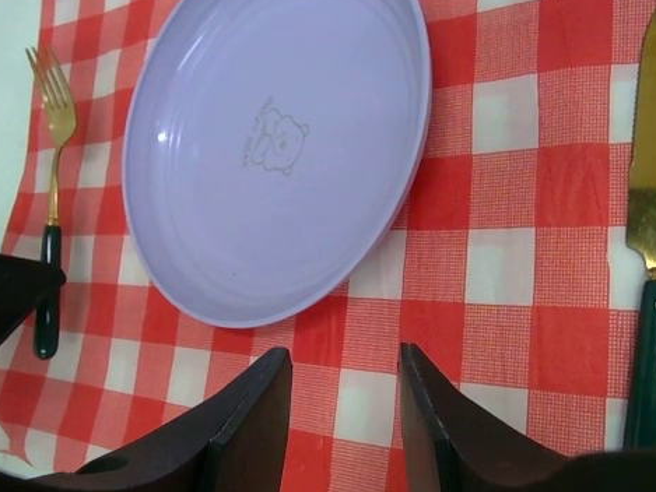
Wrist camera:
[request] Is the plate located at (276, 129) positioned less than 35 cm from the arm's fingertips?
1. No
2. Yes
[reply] 2.
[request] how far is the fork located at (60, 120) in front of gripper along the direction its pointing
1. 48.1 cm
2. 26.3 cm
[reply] 2.
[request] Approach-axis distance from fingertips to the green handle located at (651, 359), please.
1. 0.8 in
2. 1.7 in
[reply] 1.
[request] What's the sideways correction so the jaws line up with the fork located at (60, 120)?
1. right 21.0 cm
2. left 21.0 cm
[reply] 2.
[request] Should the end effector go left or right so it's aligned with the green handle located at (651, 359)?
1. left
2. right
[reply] 2.
